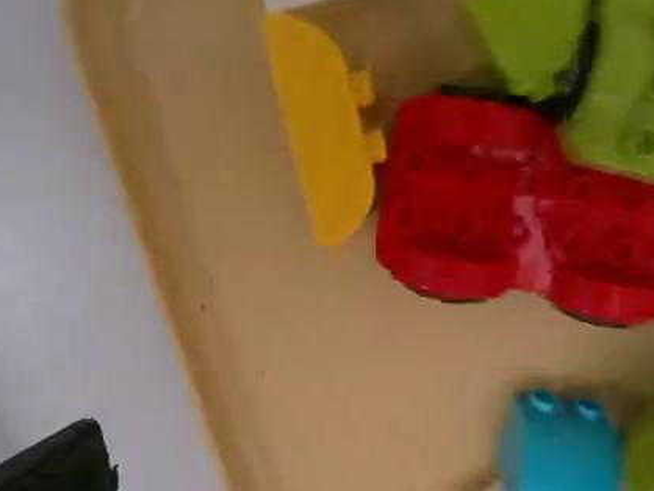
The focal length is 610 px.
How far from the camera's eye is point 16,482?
79 mm

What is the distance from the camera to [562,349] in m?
0.20

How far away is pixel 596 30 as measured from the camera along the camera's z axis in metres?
0.15

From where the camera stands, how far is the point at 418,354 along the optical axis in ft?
0.69

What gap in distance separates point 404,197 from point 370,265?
3.8 centimetres

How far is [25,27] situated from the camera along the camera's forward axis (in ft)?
0.66

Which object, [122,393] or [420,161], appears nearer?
[420,161]

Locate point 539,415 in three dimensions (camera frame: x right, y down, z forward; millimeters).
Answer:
(71, 57, 198)

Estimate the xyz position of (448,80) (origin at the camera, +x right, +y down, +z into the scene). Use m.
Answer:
(0.038, -0.052, 0.187)

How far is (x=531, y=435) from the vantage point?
0.633 ft

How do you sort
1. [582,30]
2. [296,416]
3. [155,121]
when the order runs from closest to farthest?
[582,30] → [155,121] → [296,416]

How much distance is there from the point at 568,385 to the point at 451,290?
71 millimetres

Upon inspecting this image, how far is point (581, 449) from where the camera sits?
0.626ft

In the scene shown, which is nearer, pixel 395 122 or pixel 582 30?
pixel 582 30

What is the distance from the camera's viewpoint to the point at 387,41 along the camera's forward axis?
0.19 meters

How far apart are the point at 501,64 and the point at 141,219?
0.12 metres

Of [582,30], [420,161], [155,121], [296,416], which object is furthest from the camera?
[296,416]

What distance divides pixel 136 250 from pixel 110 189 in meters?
0.02

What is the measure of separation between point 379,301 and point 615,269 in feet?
0.25

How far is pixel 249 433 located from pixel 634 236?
0.481 feet

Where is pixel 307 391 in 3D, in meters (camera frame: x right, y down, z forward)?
(-0.006, 0.051, 0.219)

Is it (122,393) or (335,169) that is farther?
(122,393)

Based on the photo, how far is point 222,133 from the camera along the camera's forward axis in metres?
0.20
